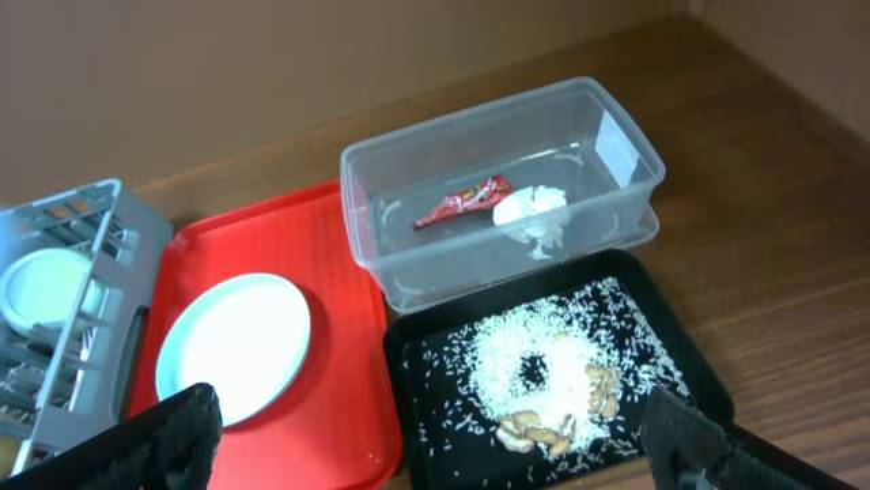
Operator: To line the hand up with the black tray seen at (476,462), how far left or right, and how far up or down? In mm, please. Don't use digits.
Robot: Right: thirty-nine millimetres and down: two hundred seventy millimetres
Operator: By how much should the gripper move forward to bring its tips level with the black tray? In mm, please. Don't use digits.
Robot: Two hundred six millimetres
